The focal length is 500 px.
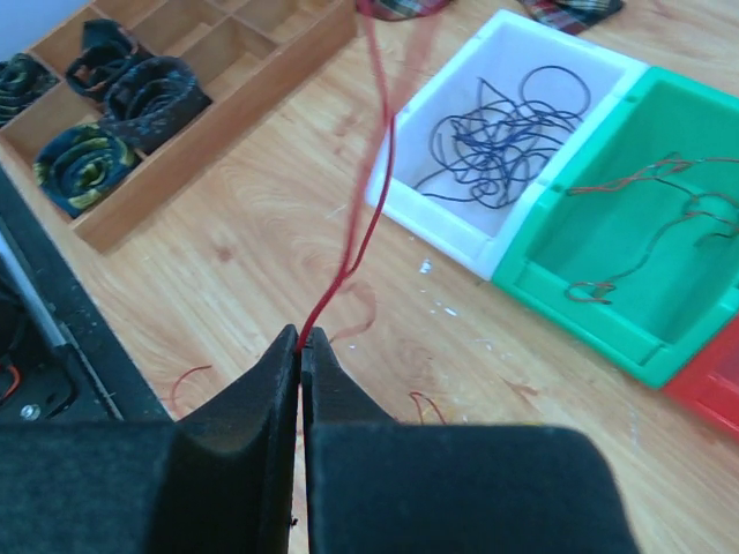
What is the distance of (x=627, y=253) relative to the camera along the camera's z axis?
0.39m

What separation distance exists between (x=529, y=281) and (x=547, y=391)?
78mm

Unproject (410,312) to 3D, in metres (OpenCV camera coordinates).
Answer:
(0.030, 0.027, 0.386)

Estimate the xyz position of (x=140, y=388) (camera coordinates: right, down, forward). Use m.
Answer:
(-0.190, 0.092, 0.395)

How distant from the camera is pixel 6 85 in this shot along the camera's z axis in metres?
0.46

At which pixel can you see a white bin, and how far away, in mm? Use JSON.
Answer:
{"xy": [440, 237], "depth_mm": 372}

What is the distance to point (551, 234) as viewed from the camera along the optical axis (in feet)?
1.25

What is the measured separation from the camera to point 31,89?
1.549ft

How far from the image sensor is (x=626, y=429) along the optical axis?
13.26 inches

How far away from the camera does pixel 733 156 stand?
14.16 inches

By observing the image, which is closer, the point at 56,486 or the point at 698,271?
the point at 56,486

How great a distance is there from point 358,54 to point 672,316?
0.37 meters

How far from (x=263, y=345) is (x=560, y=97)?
0.31 meters

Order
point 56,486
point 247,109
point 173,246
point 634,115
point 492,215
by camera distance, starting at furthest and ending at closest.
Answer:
point 247,109, point 173,246, point 492,215, point 634,115, point 56,486

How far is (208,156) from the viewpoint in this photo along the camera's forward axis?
0.46 metres

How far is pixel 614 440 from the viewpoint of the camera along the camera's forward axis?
0.34m

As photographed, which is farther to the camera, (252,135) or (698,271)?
(252,135)

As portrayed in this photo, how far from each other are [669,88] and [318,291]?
28.6 cm
